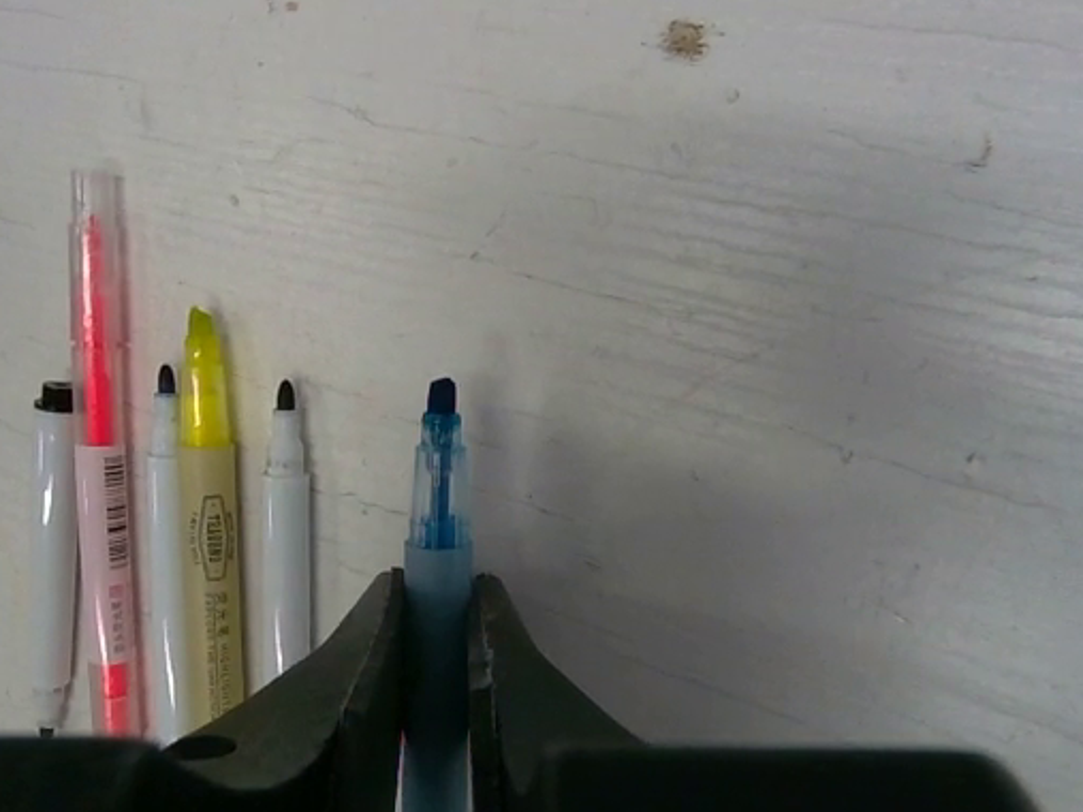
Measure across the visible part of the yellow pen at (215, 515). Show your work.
Actual size ≈ 1.1 cm
Endpoints: (183, 517), (239, 515)
Size in the image = sqrt((239 - 183)^2 + (517 - 515)^2) = 56 px
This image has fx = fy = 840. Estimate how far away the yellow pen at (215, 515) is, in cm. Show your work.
Depth = focal length * actual size / size in the image = 840 * 1.1 / 56 = 16.5 cm
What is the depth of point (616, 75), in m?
0.13
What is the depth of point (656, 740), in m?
0.14
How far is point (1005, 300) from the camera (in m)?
0.11
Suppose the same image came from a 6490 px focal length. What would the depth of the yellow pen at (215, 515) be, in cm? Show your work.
Depth = focal length * actual size / size in the image = 6490 * 1.1 / 56 = 127.5 cm
